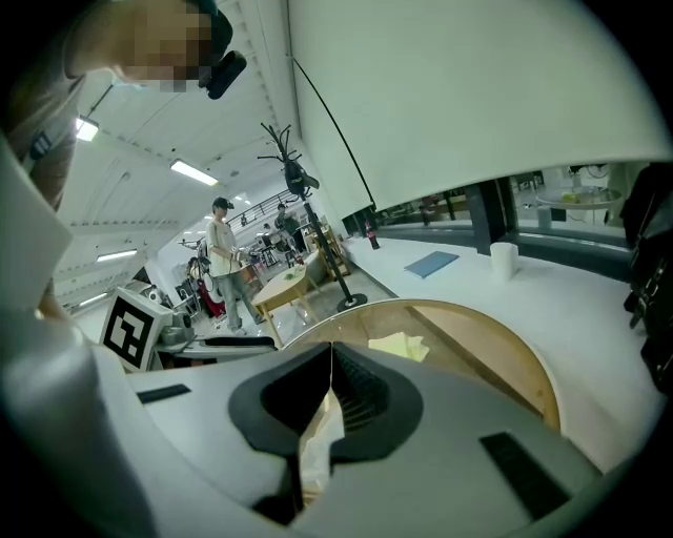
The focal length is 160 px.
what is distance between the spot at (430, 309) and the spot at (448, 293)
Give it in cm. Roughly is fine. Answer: 16 cm.
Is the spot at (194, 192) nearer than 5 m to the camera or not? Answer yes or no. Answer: Yes.
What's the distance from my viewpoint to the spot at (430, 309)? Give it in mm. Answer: 365 mm.
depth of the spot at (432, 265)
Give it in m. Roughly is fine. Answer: 0.64 m.
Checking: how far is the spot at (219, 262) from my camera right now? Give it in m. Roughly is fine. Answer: 1.69 m.
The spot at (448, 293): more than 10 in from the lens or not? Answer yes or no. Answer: Yes.
